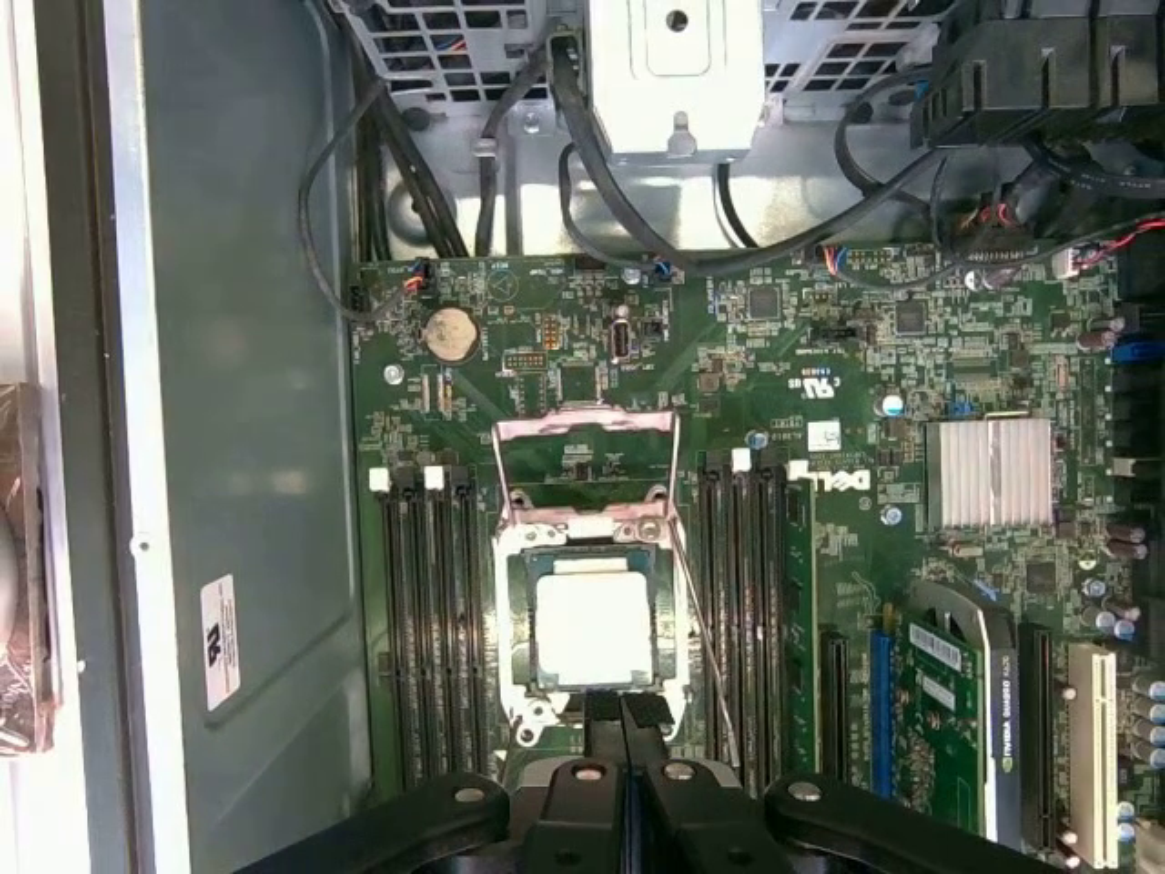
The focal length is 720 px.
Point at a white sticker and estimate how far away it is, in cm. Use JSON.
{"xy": [221, 641], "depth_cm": 18.0}
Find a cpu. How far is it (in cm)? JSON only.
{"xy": [596, 629], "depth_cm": 28.3}
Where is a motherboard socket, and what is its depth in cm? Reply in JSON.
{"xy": [519, 629], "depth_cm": 28.9}
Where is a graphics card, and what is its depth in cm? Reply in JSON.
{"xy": [952, 683], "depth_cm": 23.5}
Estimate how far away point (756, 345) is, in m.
0.288
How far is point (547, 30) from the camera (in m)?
0.237
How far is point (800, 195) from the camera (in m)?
0.300
